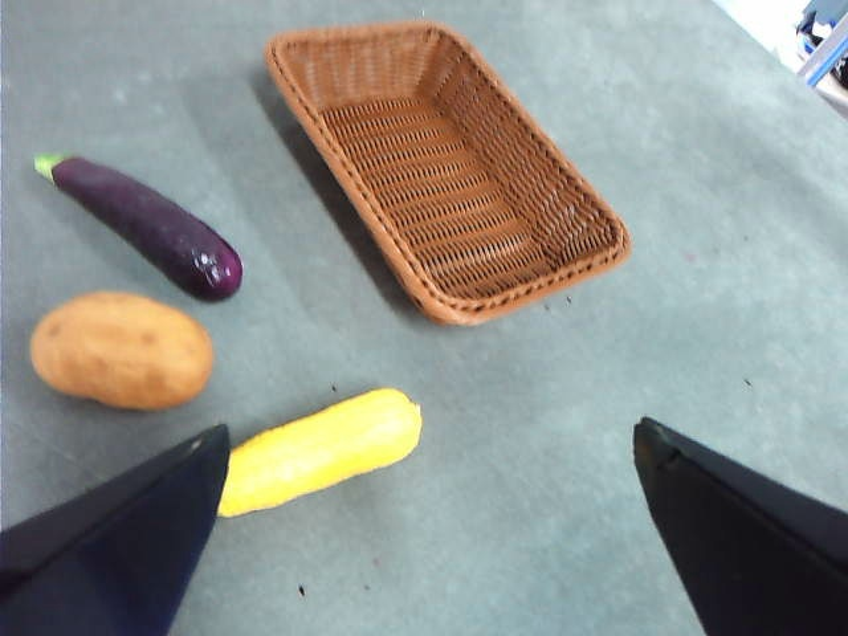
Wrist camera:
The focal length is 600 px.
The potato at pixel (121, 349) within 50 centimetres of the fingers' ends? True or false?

True

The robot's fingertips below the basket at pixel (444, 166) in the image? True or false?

True

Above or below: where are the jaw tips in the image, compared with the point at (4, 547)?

Above

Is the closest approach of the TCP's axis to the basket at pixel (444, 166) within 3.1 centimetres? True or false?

True

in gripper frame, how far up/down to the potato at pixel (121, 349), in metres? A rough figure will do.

0.05 metres down

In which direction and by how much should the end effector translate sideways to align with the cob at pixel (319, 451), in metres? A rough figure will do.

0.06 metres left

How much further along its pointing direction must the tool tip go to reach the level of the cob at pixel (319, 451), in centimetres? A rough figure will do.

17 centimetres

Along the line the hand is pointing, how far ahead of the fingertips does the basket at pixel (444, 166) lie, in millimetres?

442 millimetres

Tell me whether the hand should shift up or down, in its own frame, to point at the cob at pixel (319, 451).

Down

